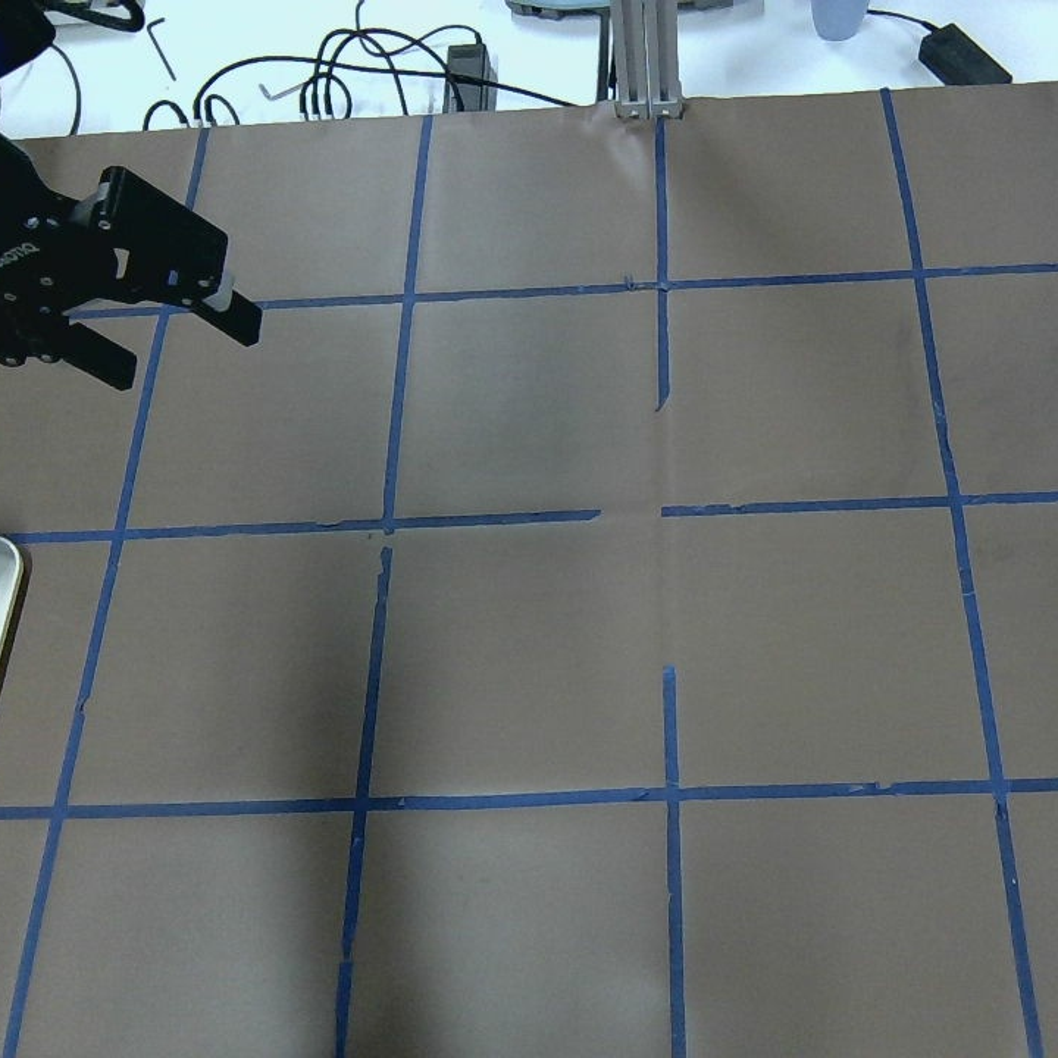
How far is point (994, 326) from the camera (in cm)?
94.3
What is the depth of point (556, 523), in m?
0.886
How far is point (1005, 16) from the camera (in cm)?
121.2
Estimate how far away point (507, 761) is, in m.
0.799
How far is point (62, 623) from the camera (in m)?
0.870
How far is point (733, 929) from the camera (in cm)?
74.2
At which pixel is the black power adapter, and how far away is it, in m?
(472, 60), 1.219 m
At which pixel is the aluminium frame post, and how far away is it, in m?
(645, 33), 0.968 m
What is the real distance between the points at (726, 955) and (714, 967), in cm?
1.2
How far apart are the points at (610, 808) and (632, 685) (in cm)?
9.9
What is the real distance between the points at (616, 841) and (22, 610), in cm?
54.5
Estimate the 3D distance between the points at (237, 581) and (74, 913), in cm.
27.9
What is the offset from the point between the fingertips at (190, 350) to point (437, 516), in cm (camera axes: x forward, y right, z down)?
35.7, 5.8, 8.3
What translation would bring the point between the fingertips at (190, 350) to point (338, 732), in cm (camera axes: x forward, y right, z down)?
27.9, -0.5, 25.7
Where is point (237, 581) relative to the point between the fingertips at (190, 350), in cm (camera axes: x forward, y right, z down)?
33.8, -10.9, 13.9
